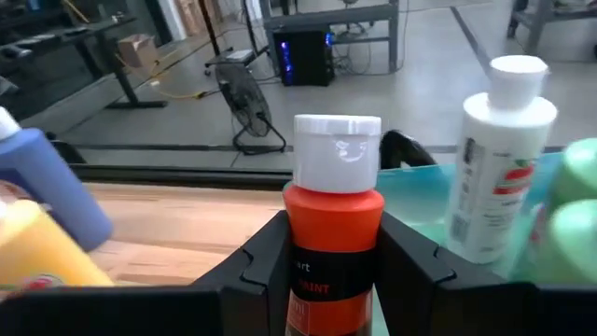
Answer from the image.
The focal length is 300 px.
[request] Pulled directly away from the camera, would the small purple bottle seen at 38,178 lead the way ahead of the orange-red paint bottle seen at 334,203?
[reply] Yes.
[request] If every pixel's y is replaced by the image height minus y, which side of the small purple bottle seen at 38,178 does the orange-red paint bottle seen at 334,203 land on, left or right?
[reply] Right.
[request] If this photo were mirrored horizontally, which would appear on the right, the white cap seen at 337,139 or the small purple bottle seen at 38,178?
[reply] The small purple bottle.
